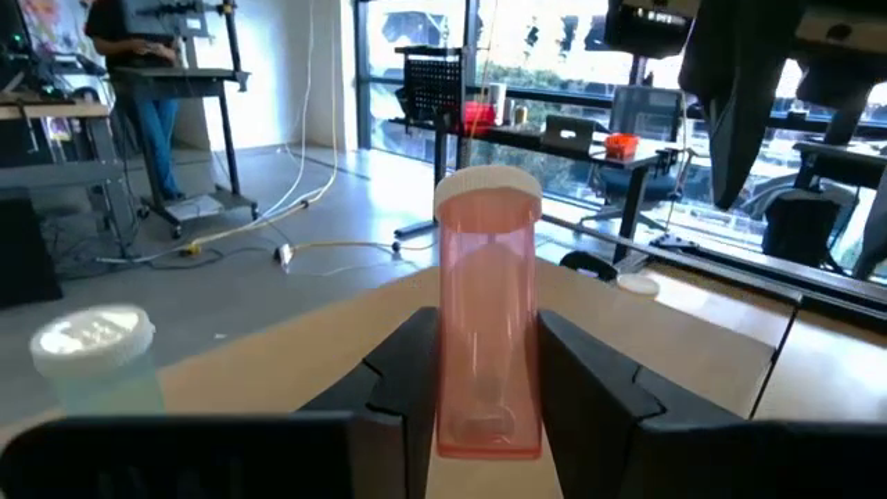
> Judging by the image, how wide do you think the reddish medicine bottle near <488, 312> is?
Just about 22 millimetres.
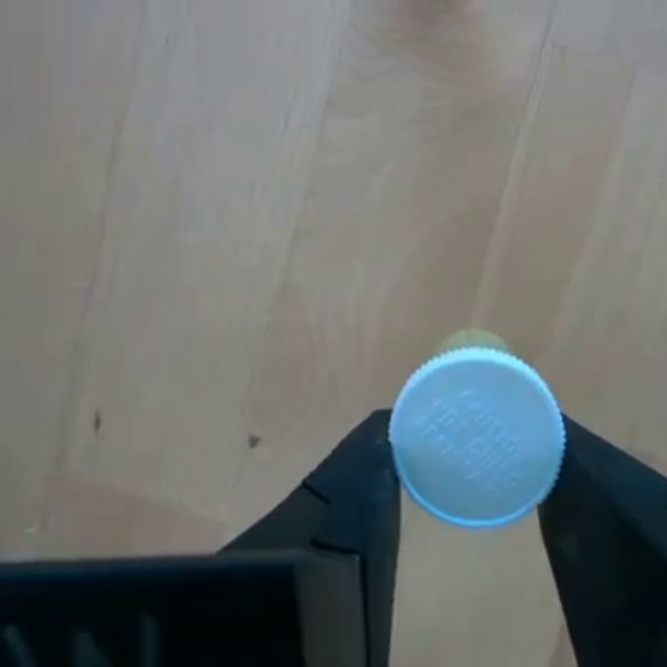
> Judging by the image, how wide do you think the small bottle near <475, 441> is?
Just about 25 millimetres.
